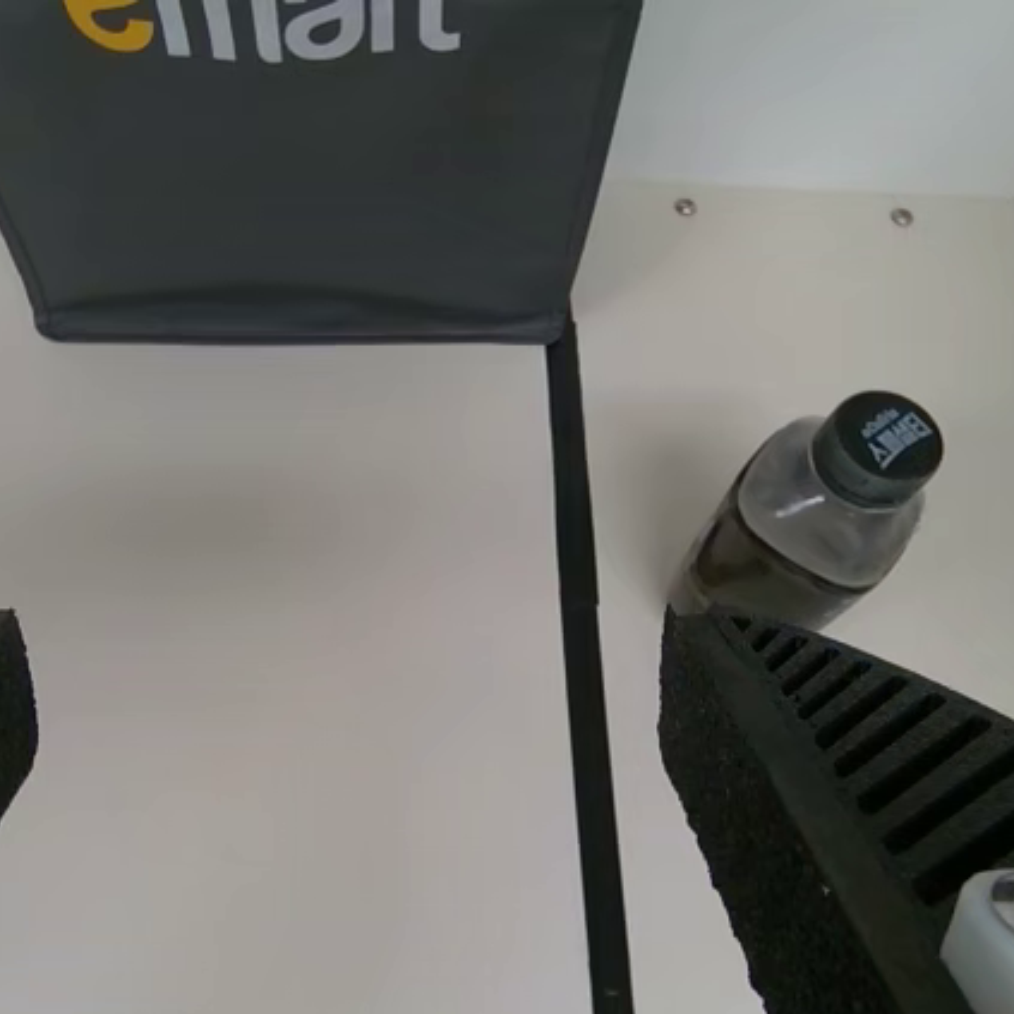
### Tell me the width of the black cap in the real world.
around 0.041 metres

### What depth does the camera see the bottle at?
around 0.346 metres

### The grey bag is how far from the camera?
around 0.417 metres

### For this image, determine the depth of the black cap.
around 0.322 metres

